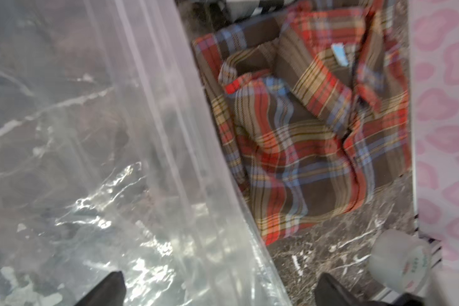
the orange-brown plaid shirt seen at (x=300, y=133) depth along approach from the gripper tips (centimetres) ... 16.6
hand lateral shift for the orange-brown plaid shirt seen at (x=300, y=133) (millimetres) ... right 90
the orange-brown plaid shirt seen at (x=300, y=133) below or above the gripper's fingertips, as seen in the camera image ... above
